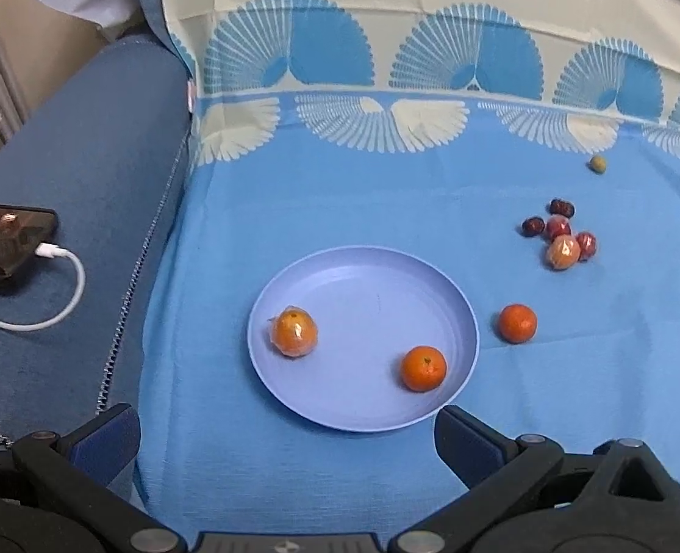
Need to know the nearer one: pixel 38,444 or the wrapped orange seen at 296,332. Pixel 38,444, by the look of it.
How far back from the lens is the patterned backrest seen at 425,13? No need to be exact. Somewhere near 619 mm.
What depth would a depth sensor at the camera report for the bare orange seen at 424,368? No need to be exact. That's 352 mm.
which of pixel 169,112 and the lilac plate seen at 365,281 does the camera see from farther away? Pixel 169,112, by depth.
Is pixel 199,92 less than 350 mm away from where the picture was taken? No
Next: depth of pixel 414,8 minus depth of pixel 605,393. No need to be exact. 256 mm farther.
